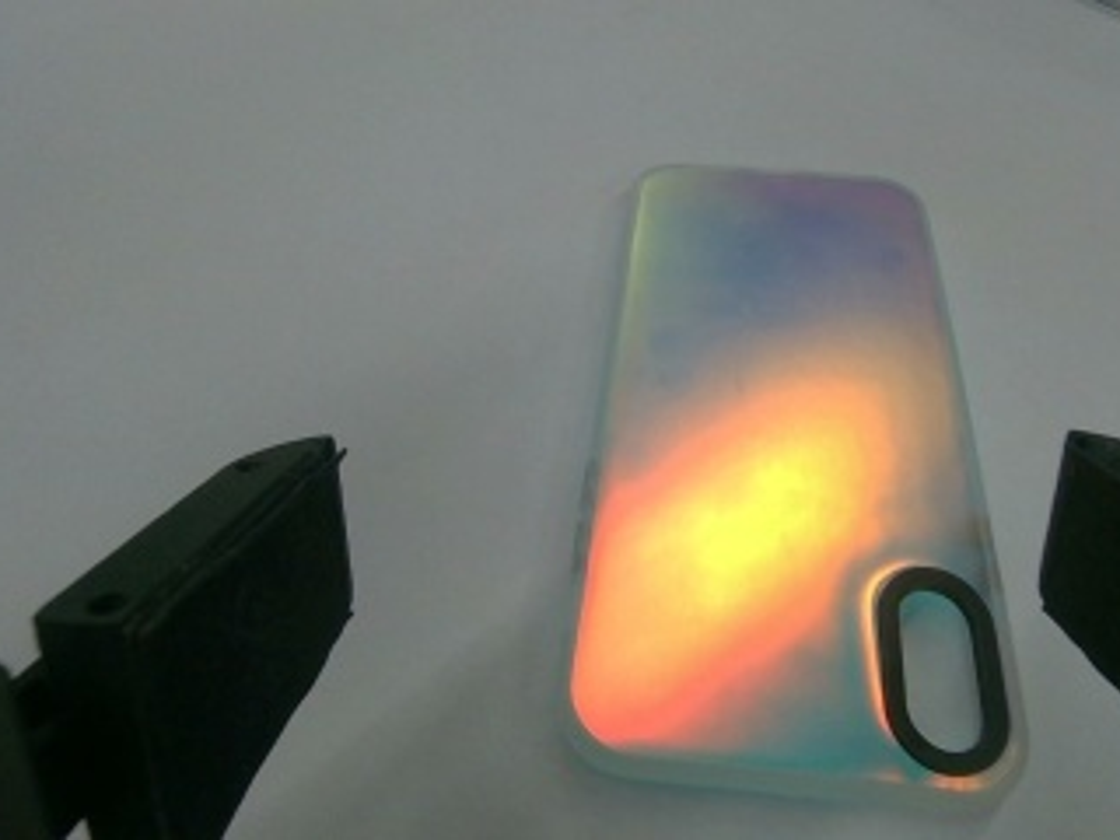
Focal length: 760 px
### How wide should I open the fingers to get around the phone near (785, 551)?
around 7.8 cm

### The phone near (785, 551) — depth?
around 14.2 cm

